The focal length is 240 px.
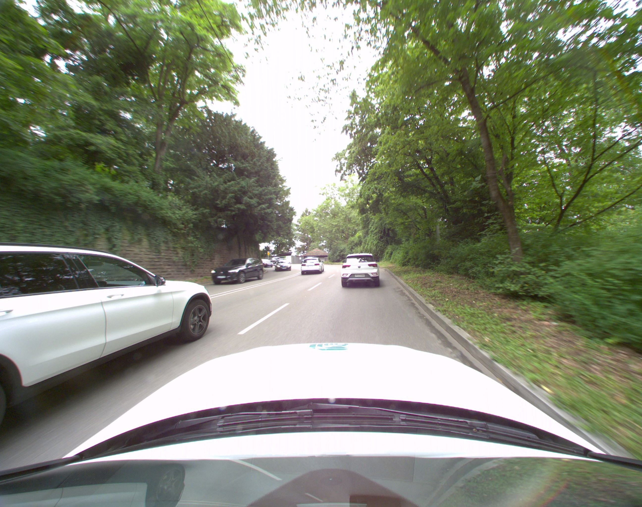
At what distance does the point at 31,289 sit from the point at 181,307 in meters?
2.03

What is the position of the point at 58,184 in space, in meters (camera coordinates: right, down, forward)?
(-9.49, -2.38, 8.55)

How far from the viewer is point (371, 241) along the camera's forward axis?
3024cm

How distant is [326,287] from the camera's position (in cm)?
1107

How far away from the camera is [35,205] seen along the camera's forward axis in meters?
8.56

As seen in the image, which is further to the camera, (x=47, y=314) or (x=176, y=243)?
(x=176, y=243)

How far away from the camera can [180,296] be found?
4023 millimetres

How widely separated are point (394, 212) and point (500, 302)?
20040 millimetres

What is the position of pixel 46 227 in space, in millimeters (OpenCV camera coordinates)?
(-10176, -897, 8750)

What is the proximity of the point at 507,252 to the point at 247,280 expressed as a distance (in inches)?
552

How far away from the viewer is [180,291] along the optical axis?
4050 millimetres

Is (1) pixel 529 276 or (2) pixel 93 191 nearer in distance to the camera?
(1) pixel 529 276

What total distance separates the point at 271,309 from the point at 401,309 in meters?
3.60

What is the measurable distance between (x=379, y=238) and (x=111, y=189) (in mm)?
24979

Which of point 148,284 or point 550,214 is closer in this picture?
point 148,284

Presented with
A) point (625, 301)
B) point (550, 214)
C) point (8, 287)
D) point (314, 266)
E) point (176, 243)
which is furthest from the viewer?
point (314, 266)

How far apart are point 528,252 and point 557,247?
2.54 ft

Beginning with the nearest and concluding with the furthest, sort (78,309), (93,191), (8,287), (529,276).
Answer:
1. (8,287)
2. (78,309)
3. (529,276)
4. (93,191)

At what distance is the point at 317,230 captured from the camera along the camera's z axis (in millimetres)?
42480

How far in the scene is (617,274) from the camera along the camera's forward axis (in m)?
3.10

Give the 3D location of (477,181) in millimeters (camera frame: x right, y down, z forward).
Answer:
(4152, -1919, 6575)

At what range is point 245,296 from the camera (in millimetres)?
9415

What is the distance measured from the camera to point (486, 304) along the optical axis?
5.60 metres
